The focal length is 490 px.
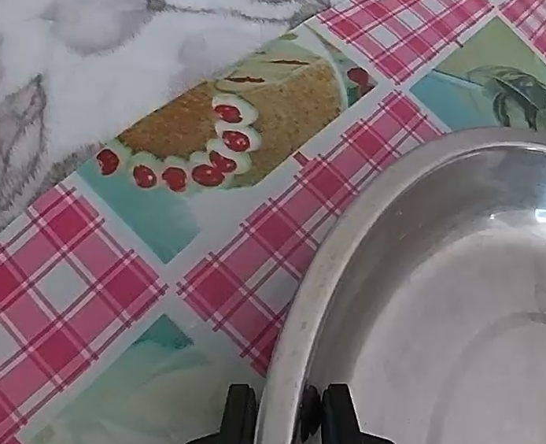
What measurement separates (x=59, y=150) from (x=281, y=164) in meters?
0.073

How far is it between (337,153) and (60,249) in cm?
9.8

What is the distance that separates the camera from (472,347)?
0.146m

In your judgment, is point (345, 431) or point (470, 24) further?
point (470, 24)

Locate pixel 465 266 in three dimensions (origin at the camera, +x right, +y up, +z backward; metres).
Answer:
(0.066, -0.014, -0.157)

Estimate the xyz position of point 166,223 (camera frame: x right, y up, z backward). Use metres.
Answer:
(-0.032, 0.000, -0.141)

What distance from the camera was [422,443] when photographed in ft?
0.425

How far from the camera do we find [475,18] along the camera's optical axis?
0.240 m

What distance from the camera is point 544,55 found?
24.9 centimetres

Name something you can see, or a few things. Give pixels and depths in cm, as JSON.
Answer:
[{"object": "round steel plate", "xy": [520, 364], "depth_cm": 14.9}]

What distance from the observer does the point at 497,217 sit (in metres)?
0.165

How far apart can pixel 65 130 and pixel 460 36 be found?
0.195 meters

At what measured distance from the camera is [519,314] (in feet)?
0.512

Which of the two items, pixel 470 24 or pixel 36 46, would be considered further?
pixel 470 24

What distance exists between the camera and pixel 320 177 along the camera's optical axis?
0.163 metres

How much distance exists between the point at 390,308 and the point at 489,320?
0.131 feet

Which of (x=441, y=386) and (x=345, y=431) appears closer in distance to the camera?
(x=345, y=431)

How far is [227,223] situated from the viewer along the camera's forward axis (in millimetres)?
146
